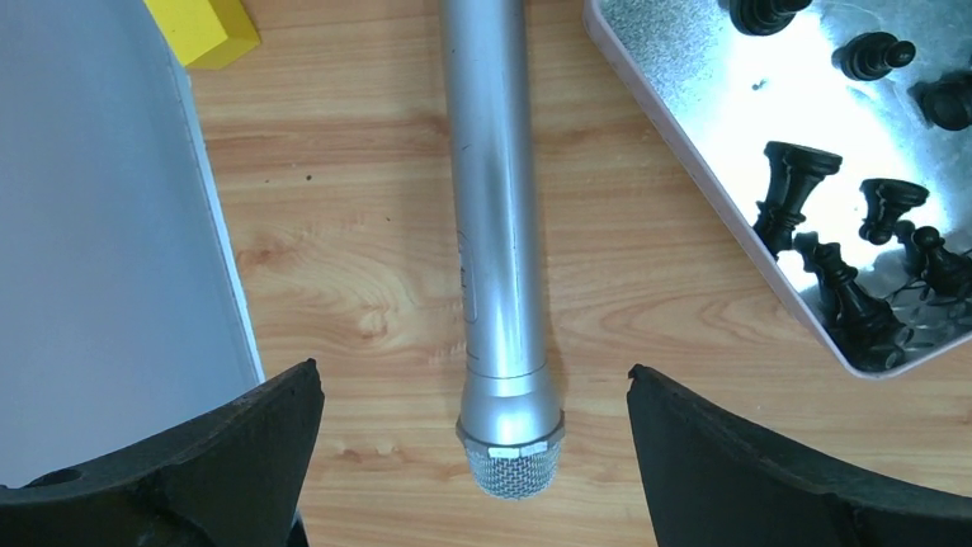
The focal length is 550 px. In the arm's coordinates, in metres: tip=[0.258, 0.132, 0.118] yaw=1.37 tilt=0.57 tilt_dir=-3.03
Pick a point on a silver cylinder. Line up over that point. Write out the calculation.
Silver cylinder: pixel (512, 415)
Going straight down, the gripper lands at: (510, 289)
Offset right in the picture ≈ 0.003 m
Offset up in the picture ≈ -0.054 m
Picture right, in the arm's axes = (cos(yaw), sin(yaw)) = (cos(1.37), sin(1.37)) = (0.199, 0.980)
Picture up, in the arm's axes = (-sin(yaw), cos(yaw)) = (-0.980, 0.199)
Move = offset right × picture right + offset up × picture up = 0.003 × (0.199, 0.980) + (-0.054) × (-0.980, 0.199) = (0.054, -0.008) m
Goal = tip + move = (0.258, 0.132) + (0.054, -0.008) = (0.312, 0.124) m
Length of the move = √(0.054² + (-0.008)²) = 0.055 m
Lined up to begin with (within 0.02 m)? 0.055 ≥ 0.02, so no
